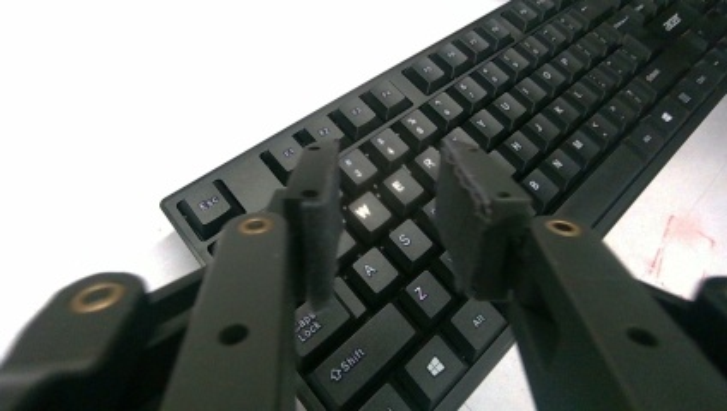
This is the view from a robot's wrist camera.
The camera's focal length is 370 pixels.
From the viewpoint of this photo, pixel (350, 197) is 153 mm away.
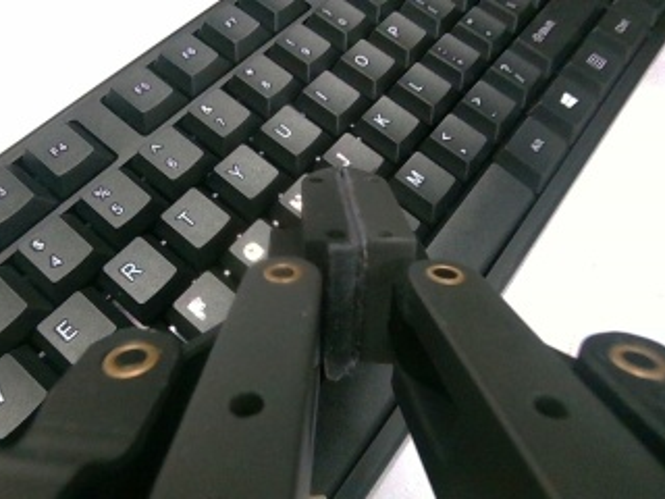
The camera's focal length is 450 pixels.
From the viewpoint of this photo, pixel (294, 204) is 119 mm away.
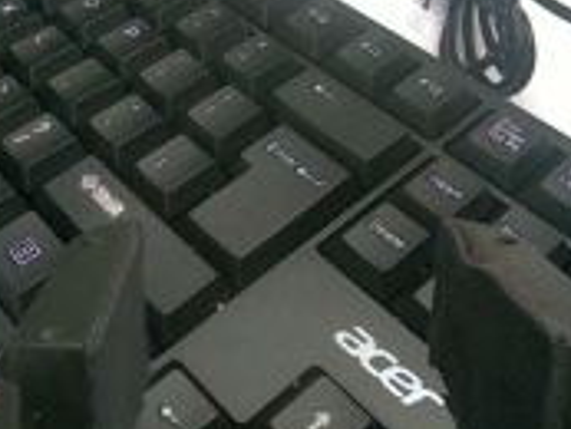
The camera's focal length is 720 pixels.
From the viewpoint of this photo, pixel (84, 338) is 70 mm away.
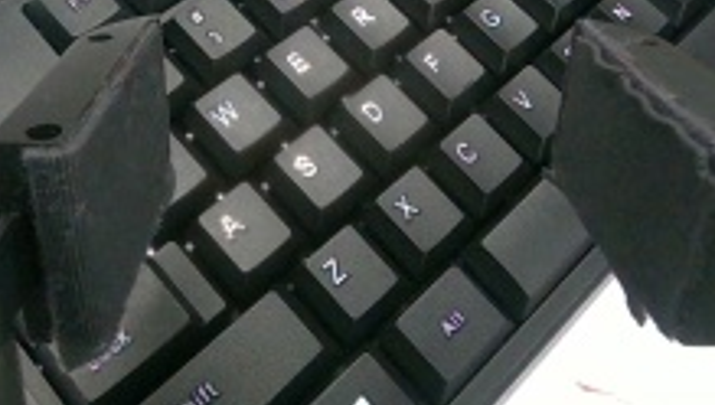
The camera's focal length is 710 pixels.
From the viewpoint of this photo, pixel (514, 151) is 153 mm away.
